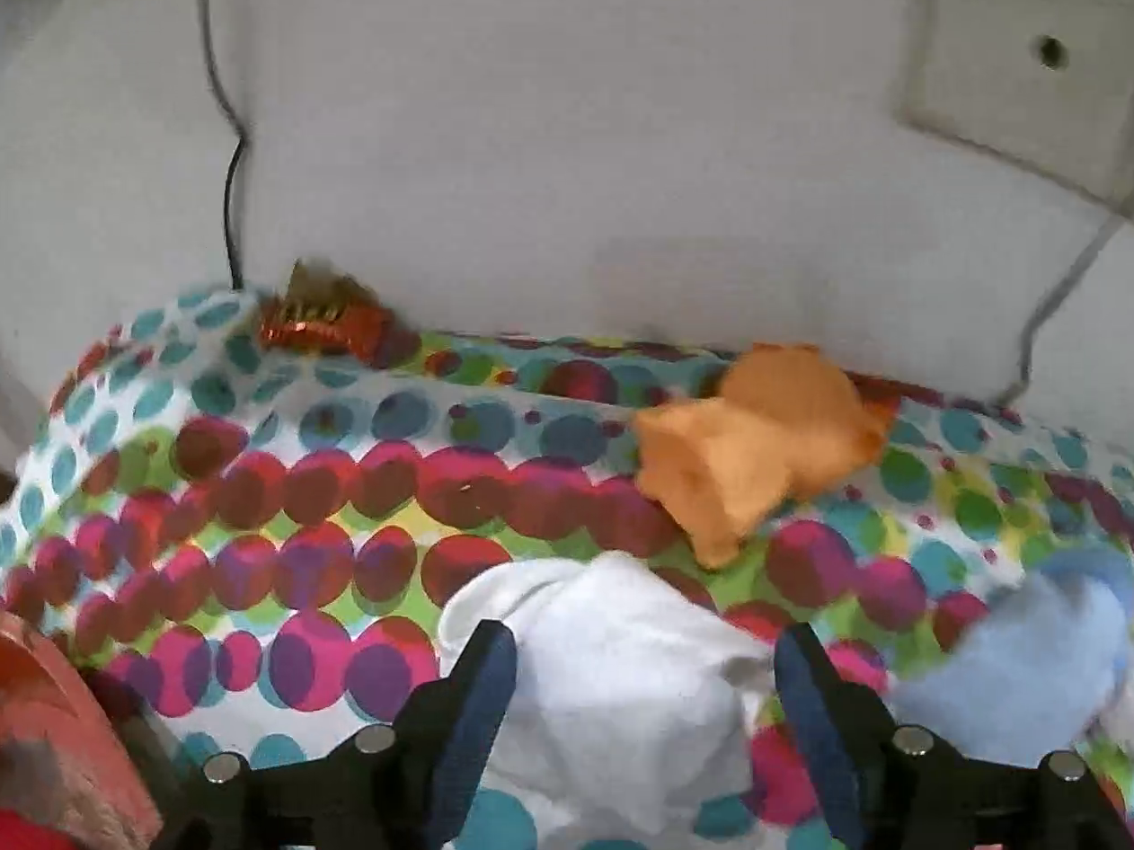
### The orange toy seen at x=751, y=438 is the destination. Which way should the rolled blue towel seen at x=1029, y=644 be pushed: left or right?
Left.

### To be at the rolled blue towel seen at x=1029, y=644, must the red foil wrapper seen at x=321, y=311 go farther from the camera or closer to it?
Closer.

### Against the orange toy seen at x=751, y=438, is the crumpled white cloth seen at x=625, y=688 down or up in the picture?
Down.

### To reach the red foil wrapper seen at x=321, y=311, which way would the crumpled white cloth seen at x=625, y=688 need to slide across the image, right or left?
Left.

### In this gripper camera view, is the orange toy seen at x=751, y=438 narrow enough to fit between fingers that open to 6 centimeters? (yes/no)
Yes.

